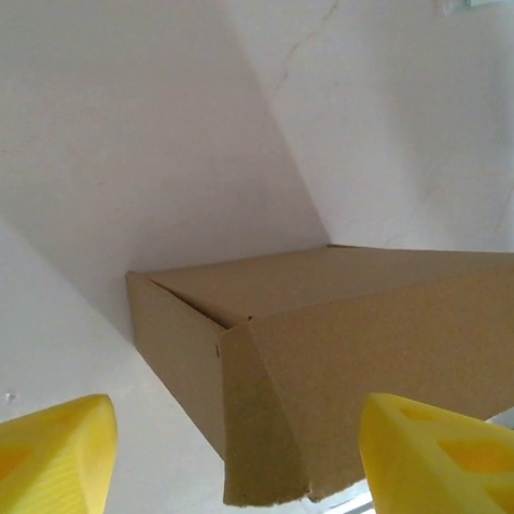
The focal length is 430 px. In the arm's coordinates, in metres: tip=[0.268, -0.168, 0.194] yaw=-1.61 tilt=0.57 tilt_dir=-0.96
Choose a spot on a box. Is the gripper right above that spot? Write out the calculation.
Box: at (268, 347)
Where the gripper would land: (101, 288)
Offset right in the picture: about 0.021 m
Offset up in the picture: about 0.007 m, after correcting for the viewing angle (in raw pixels, the point is below the landing spot)
Picture right, in the arm's axes = (cos(yaw), sin(yaw)) = (cos(-1.61), sin(-1.61)) = (-0.039, -0.999)
Picture up, in the arm's axes = (-sin(yaw), cos(yaw)) = (0.999, -0.039)
Move = offset right * picture right + offset up * picture up = 0.021 * (-0.039, -0.999) + 0.007 * (0.999, -0.039) = (0.006, -0.021) m
Target = tip + move = (0.268, -0.168) + (0.006, -0.021) = (0.274, -0.189) m
Length of the move = sqrt(0.006^2 + (-0.021)^2) = 0.022 m
Lined up (within 0.02 m)? 0.022 >= 0.02, so no
